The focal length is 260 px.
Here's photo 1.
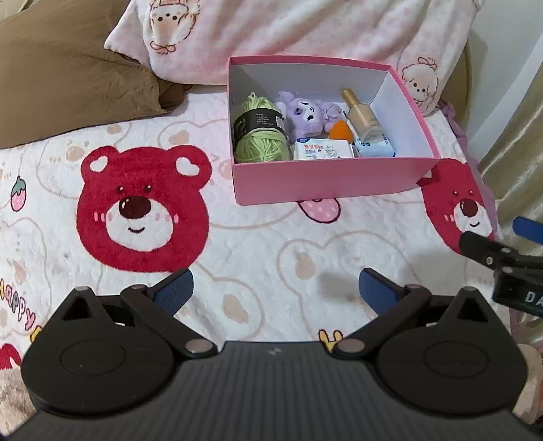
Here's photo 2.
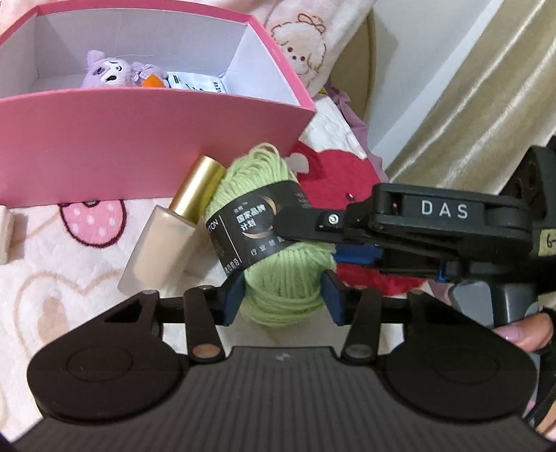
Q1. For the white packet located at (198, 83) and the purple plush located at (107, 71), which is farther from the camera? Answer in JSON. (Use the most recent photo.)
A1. {"answer": "white packet"}

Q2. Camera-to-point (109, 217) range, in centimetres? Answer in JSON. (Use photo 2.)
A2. {"answer_cm": 17.6}

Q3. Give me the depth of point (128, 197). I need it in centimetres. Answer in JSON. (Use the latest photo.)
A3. {"answer_cm": 18.9}

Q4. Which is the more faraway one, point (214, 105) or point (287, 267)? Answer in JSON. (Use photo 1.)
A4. {"answer": "point (214, 105)"}

